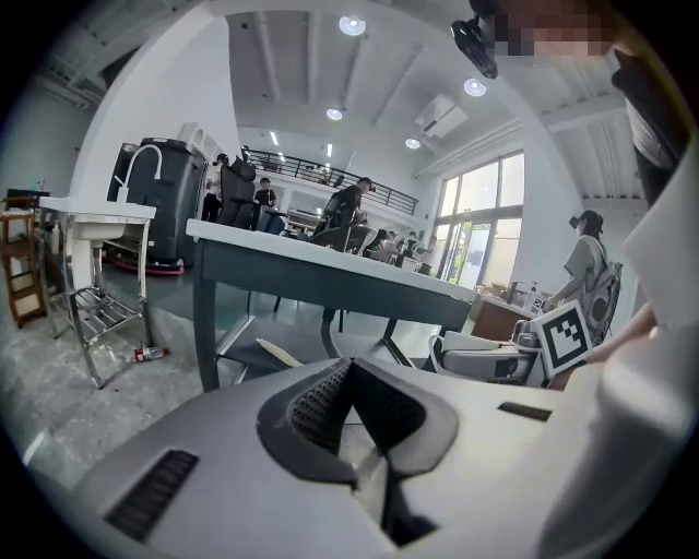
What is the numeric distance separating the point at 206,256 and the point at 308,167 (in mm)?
6907

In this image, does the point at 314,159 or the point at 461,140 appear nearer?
the point at 461,140

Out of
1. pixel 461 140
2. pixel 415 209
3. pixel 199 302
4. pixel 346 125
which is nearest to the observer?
pixel 199 302

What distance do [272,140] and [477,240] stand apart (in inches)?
311.53

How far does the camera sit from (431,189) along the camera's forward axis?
5541mm

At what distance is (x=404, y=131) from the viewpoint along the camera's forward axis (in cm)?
457.6

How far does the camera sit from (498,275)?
9.967 ft

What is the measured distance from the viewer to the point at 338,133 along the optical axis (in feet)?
16.268

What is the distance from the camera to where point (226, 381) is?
666mm

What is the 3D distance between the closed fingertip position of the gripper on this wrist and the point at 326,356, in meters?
0.493

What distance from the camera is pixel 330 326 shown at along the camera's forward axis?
0.541 m

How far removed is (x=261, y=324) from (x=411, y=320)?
0.566m

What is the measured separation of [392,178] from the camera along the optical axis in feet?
19.287

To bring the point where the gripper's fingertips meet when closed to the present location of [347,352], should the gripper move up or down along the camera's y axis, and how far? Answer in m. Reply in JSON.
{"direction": "down", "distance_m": 0.236}

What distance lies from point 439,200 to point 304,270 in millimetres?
6758

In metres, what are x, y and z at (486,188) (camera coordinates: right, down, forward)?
(3.947, -2.589, 3.565)

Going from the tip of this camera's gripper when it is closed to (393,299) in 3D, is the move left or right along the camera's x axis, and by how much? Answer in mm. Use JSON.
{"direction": "right", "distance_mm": 89}

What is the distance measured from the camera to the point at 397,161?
5583 mm

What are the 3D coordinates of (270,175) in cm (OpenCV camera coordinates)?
(-286.9, -378.5, 513.6)

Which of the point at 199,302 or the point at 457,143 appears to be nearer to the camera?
the point at 199,302

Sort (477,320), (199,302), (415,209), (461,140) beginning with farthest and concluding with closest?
(415,209) → (461,140) → (477,320) → (199,302)

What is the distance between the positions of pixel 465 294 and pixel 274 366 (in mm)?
564

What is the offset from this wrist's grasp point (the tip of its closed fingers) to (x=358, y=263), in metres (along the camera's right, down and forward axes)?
(0.011, -0.081, 0.201)

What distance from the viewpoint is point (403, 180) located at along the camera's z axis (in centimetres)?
593.6

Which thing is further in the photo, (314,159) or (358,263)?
(314,159)

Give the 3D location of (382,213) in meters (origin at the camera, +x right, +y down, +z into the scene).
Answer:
(1.304, -2.500, 6.025)

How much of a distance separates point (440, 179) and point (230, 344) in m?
7.190
